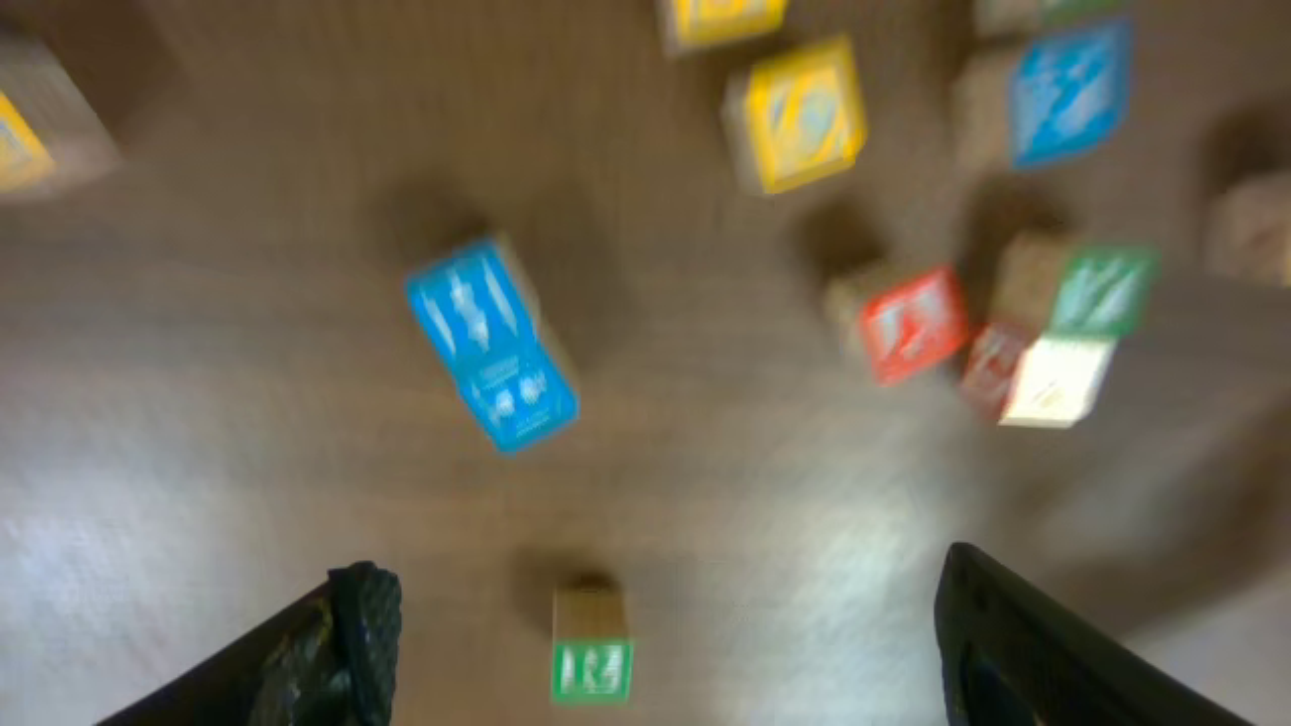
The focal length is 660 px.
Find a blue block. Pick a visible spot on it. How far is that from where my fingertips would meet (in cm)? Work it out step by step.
Where the fingertips would meet: at (639, 597), depth ≈ 9.5 cm
Blue block: at (477, 319), depth ≈ 19.1 cm
Ahead = object depth - fingertip depth = 19.1 - 9.5 = 9.6 cm
Right of the fingertips ≈ -4.8 cm
Down from the fingertips ≈ -4.7 cm
Straight-line distance = √(ahead² + right² + down²) = √(9.6² + (-4.8)² + (-4.7)²) = 11.7 cm
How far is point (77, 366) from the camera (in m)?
0.218
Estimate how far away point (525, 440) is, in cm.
20.6
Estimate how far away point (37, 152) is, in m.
0.183
